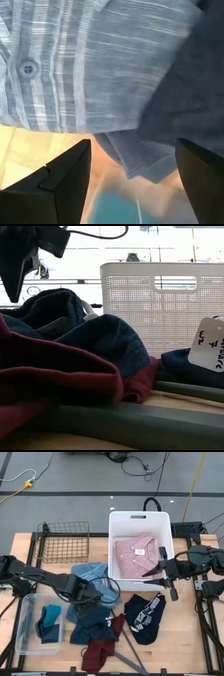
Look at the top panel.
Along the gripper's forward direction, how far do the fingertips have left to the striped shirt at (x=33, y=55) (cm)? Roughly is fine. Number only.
5
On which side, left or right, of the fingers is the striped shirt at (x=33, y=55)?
left
